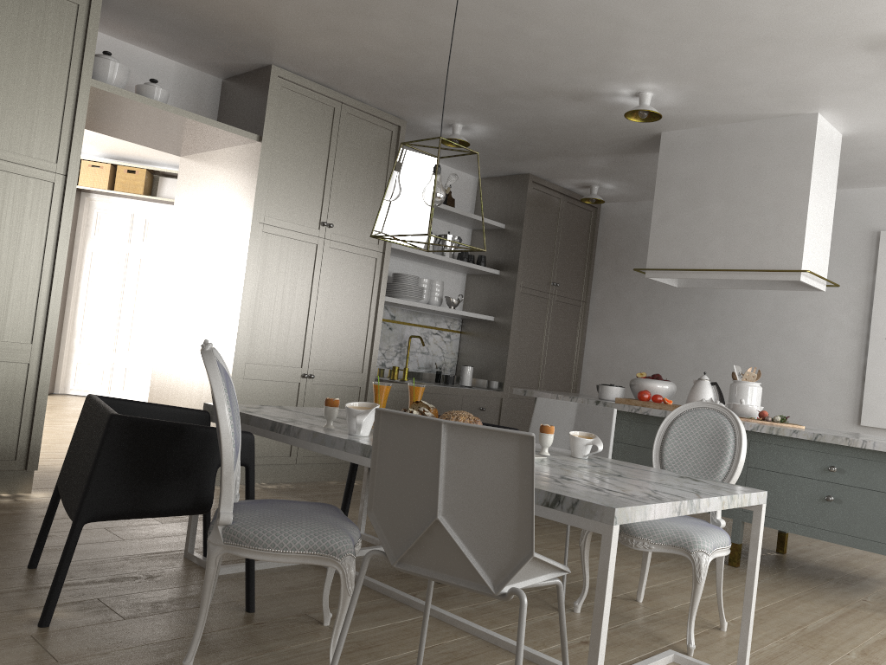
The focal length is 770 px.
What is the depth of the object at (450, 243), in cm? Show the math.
Endpoints: (449, 232), (449, 256)
Actual size: about 18.4 cm
Size in the image = 256 - 232 = 24 px
Distance from the camera = focal length * actual size / size in the image = 770 * 18.4 / 24 = 590.3 cm
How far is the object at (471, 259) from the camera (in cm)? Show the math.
Endpoints: (456, 256), (486, 260)
Actual size: about 24.0 cm
Size in the image = sqrt((486 - 456)^2 + (260 - 256)^2) = 30 px
Distance from the camera = focal length * actual size / size in the image = 770 * 24.0 / 30 = 616.0 cm
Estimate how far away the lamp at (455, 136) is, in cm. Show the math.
Endpoints: (442, 144), (470, 144)
Actual size: about 18.0 cm
Size in the image = 470 - 442 = 28 px
Distance from the camera = focal length * actual size / size in the image = 770 * 18.0 / 28 = 495.0 cm
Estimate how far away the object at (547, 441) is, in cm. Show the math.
Endpoints: (547, 424), (546, 455)
Actual size: about 10.5 cm
Size in the image = sqrt((547 - 546)^2 + (455 - 424)^2) = 31 px
Distance from the camera = focal length * actual size / size in the image = 770 * 10.5 / 31 = 260.8 cm
